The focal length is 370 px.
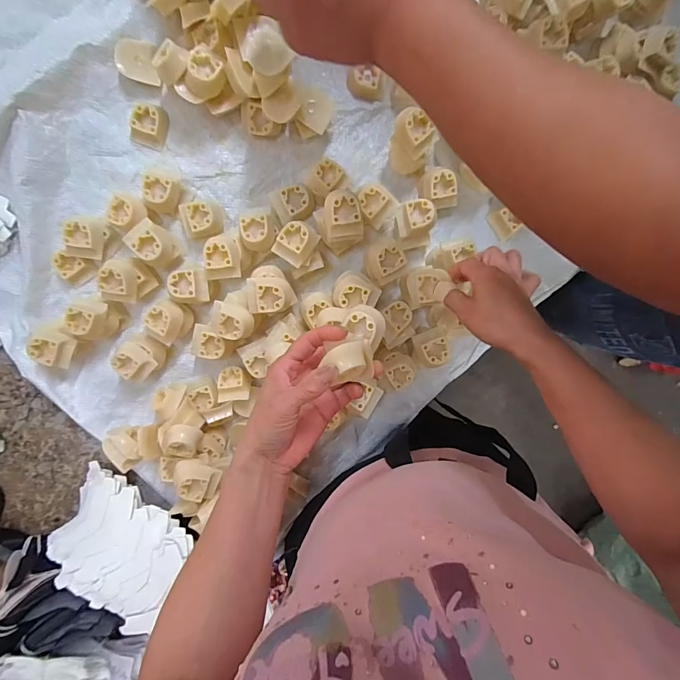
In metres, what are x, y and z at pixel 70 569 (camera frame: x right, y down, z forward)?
(-0.321, 0.273, 0.435)

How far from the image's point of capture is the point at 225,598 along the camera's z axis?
27.5 centimetres

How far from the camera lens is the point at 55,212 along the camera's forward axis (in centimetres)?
43.0

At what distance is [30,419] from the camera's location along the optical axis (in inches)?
18.16

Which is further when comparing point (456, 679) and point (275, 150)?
point (275, 150)

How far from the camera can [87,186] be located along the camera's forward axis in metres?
0.440

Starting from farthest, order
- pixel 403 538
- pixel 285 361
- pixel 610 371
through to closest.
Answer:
pixel 610 371 > pixel 285 361 > pixel 403 538

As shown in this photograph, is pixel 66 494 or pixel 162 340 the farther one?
pixel 66 494

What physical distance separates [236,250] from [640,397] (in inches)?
58.45

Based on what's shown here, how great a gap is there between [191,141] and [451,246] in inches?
12.89

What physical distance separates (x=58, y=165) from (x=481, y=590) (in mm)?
564

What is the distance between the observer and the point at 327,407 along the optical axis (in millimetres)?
341

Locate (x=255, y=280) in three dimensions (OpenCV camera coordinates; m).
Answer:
(-0.089, -0.062, 0.391)

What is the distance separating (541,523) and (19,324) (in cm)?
59.0

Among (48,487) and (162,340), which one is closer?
(162,340)

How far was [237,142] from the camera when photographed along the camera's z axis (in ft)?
1.455

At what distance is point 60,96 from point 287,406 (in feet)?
1.417

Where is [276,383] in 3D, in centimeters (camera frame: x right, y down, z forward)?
(-5.4, 3.7, 31.4)

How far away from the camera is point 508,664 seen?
0.524ft

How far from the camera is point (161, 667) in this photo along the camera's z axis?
0.257 m

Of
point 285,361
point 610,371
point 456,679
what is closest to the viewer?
point 456,679

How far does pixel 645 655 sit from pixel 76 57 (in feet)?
2.124

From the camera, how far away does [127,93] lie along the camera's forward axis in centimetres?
43.6
